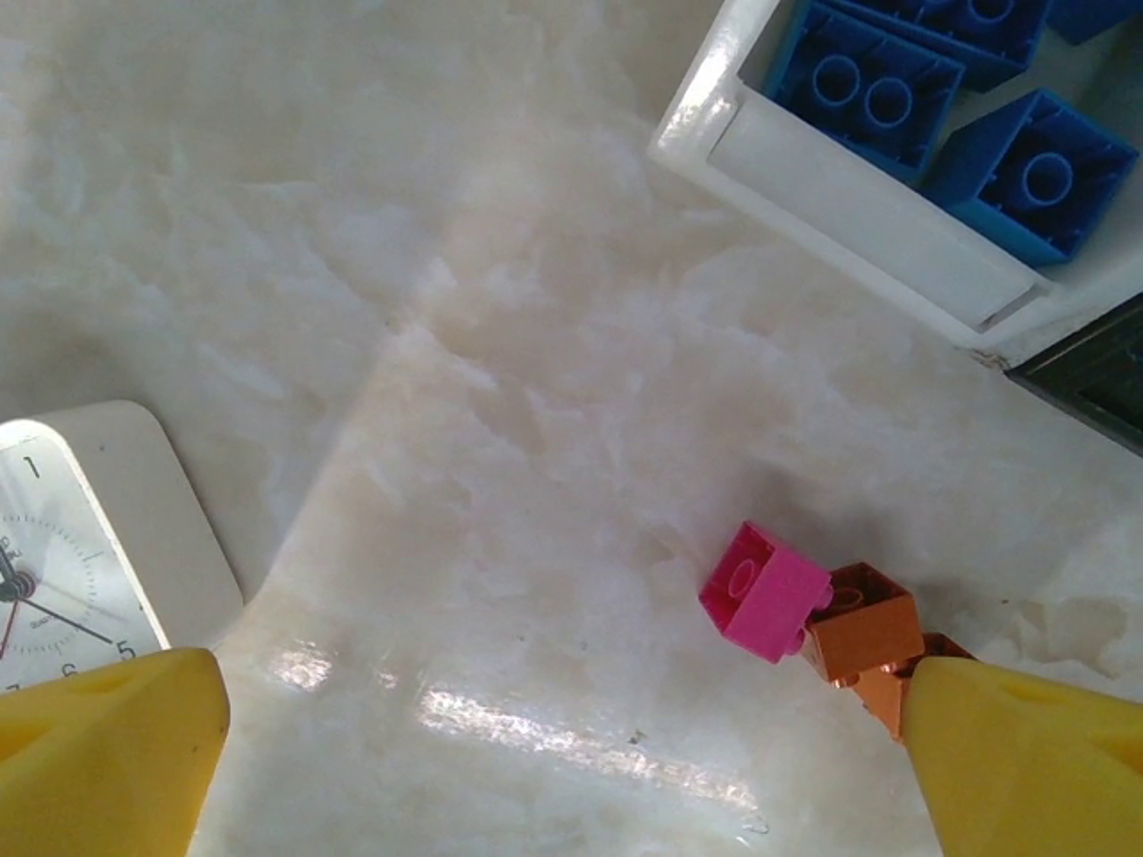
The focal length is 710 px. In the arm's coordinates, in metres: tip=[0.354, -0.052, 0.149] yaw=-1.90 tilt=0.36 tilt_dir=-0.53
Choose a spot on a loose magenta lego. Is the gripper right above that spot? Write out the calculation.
Loose magenta lego: pixel (767, 591)
Spot straight below the gripper: (533, 496)
Gap right in the image ≈ 0.067 m
Gap up in the image ≈ -0.023 m
Image right, in the arm's axes = (cos(yaw), sin(yaw)) = (cos(-1.90), sin(-1.90)) = (-0.323, -0.946)
Image up, in the arm's axes = (-sin(yaw), cos(yaw)) = (0.946, -0.323)
Move = gap right × image right + gap up × image up = 0.067 × (-0.323, -0.946) + (-0.023) × (0.946, -0.323) = (-0.043, -0.056) m
Target = tip + move = (0.354, -0.052) + (-0.043, -0.056) = (0.311, -0.108) m
Distance to move = √((-0.043)² + (-0.056)²) = 0.071 m
Lined up (within 0.02 m)? 0.071 ≥ 0.02, so no
